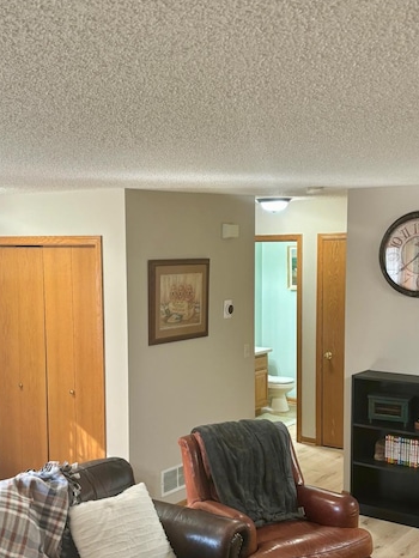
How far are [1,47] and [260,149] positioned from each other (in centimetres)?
164

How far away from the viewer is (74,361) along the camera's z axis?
5.43 meters

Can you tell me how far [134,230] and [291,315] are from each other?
172 inches

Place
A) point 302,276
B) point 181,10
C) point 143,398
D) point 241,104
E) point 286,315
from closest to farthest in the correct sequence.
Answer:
1. point 181,10
2. point 241,104
3. point 143,398
4. point 302,276
5. point 286,315

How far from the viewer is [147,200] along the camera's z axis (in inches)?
207

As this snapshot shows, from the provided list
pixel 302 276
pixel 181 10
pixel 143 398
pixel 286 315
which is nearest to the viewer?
pixel 181 10

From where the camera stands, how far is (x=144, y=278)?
523 cm

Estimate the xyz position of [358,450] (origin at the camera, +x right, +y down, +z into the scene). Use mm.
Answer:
(1098, 1269, 5511)

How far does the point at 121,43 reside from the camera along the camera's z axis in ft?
4.61

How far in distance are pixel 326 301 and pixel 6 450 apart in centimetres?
323

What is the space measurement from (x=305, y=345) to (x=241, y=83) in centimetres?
579

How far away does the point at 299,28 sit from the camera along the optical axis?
1.32 meters

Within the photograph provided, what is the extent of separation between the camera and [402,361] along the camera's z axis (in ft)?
17.9

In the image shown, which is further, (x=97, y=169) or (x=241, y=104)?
(x=97, y=169)

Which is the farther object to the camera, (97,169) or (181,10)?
(97,169)

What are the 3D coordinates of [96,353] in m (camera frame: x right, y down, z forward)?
(-0.80, 0.53, 5.26)

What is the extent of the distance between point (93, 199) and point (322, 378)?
10.2ft

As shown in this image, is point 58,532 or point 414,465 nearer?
point 58,532

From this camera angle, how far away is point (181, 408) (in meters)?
5.57

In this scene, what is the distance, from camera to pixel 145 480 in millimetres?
5277

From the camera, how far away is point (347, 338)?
5.72m

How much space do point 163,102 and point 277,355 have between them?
25.1ft

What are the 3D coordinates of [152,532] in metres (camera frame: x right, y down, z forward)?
(-0.28, 1.24, 3.58)
